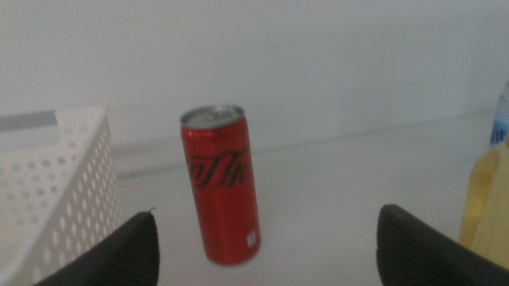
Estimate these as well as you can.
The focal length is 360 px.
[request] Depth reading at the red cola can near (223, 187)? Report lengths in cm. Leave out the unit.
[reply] 30.0
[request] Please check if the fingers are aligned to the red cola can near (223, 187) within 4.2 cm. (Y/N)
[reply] N
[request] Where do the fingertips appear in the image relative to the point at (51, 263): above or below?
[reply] above
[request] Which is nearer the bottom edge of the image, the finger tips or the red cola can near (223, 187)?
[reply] the finger tips
